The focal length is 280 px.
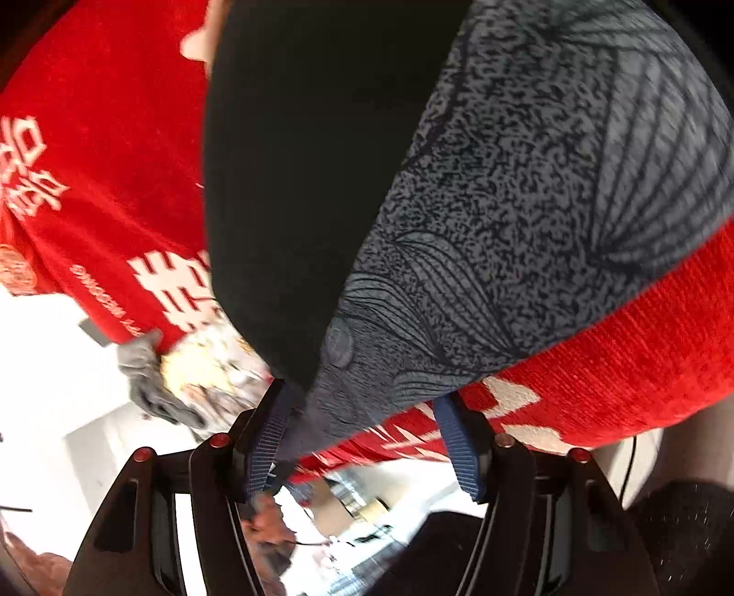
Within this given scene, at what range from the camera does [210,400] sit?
796 mm

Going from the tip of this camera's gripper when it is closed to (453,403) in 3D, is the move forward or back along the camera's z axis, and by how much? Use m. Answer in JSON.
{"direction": "back", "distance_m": 0.040}

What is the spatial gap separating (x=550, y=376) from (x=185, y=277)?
70.6cm

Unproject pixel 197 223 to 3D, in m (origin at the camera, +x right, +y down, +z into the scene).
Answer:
(-0.314, -0.172, 0.462)

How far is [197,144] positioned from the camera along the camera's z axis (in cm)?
30.6

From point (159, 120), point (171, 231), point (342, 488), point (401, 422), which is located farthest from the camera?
point (342, 488)

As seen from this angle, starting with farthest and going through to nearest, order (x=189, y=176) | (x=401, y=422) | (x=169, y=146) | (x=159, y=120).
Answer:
1. (x=189, y=176)
2. (x=169, y=146)
3. (x=159, y=120)
4. (x=401, y=422)

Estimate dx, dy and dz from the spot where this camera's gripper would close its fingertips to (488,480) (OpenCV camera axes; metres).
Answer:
(0.033, 0.008, -0.070)

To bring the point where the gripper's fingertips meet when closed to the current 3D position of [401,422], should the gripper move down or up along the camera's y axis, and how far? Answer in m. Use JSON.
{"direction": "down", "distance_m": 0.032}

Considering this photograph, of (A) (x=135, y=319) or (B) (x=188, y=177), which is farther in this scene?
(A) (x=135, y=319)

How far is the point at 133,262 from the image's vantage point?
486 millimetres

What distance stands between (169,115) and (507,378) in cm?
44.7

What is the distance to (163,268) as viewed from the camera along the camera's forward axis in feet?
1.770

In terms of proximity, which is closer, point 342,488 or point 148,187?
point 148,187

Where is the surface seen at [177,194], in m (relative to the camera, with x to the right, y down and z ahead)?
(-0.310, -0.201, 0.376)

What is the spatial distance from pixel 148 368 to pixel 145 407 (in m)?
0.197

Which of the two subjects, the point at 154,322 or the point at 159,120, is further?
the point at 154,322

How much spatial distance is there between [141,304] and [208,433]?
0.482 metres

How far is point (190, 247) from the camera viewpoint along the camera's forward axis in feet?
1.651

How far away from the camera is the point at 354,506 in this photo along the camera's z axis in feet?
8.604

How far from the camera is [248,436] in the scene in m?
0.074

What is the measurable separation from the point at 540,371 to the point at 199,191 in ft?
1.677

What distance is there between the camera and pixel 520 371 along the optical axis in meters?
0.078

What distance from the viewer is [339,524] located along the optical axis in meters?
2.471

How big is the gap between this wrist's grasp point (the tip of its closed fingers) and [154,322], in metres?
0.837

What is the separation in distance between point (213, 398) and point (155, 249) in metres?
0.528

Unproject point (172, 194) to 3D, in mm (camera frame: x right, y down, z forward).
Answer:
(-317, -200, 371)
